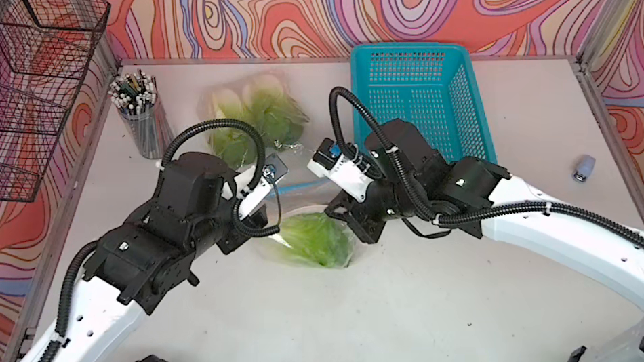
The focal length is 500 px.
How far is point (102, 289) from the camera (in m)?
0.47
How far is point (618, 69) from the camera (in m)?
1.15
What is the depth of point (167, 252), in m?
0.50
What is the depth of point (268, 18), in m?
1.18
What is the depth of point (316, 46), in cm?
124.2
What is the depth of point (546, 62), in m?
1.25
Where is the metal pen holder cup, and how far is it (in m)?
(133, 92), 0.955 m
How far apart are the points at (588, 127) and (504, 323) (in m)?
0.51
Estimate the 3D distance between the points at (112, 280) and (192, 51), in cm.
83.4
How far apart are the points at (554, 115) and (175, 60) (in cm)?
91.9
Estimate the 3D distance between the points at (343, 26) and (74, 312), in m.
0.88
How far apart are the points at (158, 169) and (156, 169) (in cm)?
0.2
